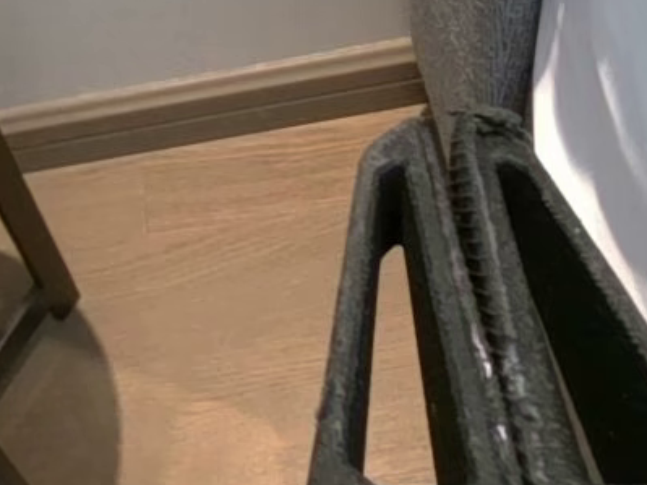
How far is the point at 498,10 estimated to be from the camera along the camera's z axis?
53.6 centimetres

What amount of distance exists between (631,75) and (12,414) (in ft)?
2.33

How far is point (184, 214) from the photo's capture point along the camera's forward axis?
1.06 meters

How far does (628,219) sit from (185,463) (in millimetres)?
552

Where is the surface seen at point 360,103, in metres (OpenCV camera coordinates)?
(0.040, -0.149, 1.106)

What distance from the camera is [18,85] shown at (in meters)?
1.00

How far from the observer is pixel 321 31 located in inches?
39.20

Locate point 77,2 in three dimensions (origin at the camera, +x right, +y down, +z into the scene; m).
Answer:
(-0.219, -0.213, 0.906)

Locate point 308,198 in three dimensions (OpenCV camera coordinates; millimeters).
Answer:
(-14, -45, 1057)

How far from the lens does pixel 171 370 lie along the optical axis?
0.95m

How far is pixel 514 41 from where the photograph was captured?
1.793 ft

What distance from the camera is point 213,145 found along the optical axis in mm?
1115

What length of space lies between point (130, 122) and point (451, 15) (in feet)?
1.72

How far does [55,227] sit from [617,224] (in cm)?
72.8

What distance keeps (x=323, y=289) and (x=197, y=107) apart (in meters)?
0.24

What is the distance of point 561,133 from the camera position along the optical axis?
51.4 cm

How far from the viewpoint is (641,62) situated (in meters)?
0.38
